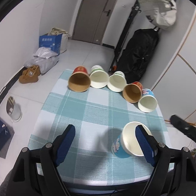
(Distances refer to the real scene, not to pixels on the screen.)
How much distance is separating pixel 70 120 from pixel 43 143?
0.09 meters

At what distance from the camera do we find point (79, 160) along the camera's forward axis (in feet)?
0.55

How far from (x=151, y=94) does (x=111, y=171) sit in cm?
29.3

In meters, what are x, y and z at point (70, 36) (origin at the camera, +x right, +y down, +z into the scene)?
(-0.795, -1.731, 2.132)

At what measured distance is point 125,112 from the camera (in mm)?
298

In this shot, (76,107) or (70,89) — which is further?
(70,89)

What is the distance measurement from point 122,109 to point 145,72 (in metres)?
0.45

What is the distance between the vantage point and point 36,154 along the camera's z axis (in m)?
0.06

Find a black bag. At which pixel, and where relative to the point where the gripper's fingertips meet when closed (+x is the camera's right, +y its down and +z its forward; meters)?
(136, 52), offset (0.228, -0.329, 0.368)

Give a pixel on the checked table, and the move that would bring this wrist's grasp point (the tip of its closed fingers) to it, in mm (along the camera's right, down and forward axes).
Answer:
(93,114), offset (-23, 5, 134)

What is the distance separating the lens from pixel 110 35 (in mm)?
2084

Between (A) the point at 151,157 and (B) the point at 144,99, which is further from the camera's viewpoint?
(B) the point at 144,99

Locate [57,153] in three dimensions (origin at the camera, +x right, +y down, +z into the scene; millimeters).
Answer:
(-34, 45, 62)

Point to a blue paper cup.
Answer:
(128, 143)

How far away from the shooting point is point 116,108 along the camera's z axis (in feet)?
0.98

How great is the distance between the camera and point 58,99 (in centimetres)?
26.5

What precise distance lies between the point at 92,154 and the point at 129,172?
0.10 meters

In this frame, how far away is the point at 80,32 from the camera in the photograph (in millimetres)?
2088

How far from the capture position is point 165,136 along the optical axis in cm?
25.3

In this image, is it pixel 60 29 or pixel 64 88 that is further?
pixel 60 29
